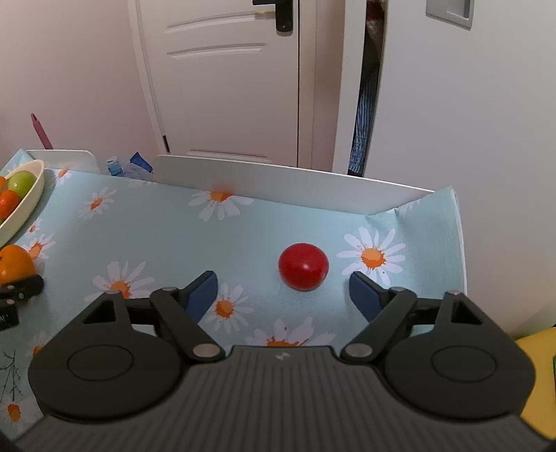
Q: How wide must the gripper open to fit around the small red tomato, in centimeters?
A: Somewhere near 3.4 centimeters.
